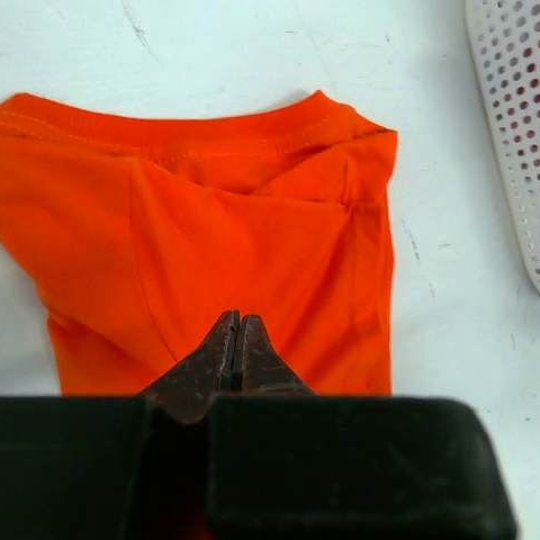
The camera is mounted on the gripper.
Input: What's the horizontal offset of the orange cloth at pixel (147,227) from the tool tip in this view, in meters?
Output: 0.052 to the left
Input: How far should I advance the hand so its fingertips are level with the orange cloth, in meters? Number only.
Output: 0.081
